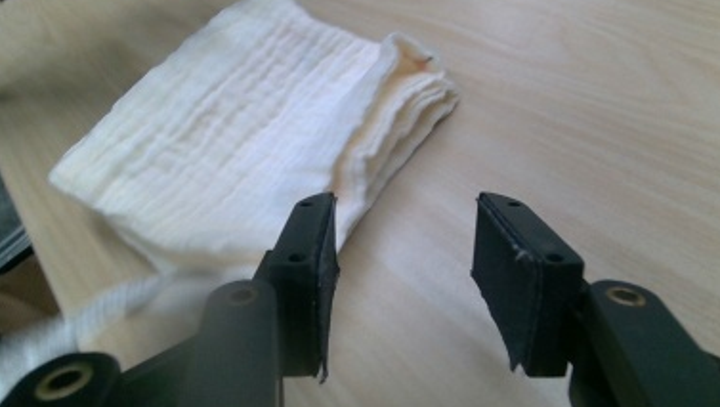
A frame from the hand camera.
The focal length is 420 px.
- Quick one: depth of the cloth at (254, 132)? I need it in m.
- The depth is 0.202 metres.
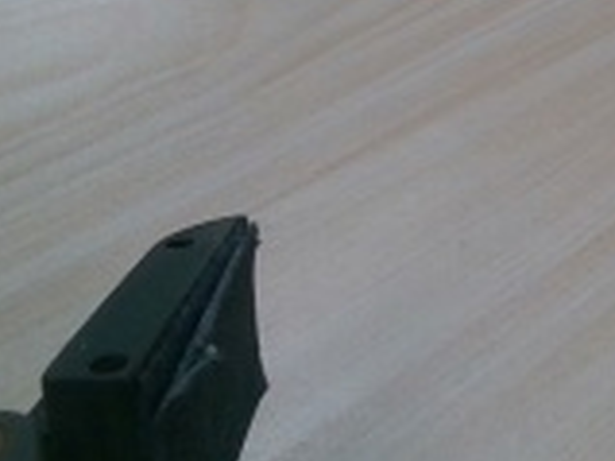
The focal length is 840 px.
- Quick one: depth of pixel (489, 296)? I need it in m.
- The depth is 0.175 metres.
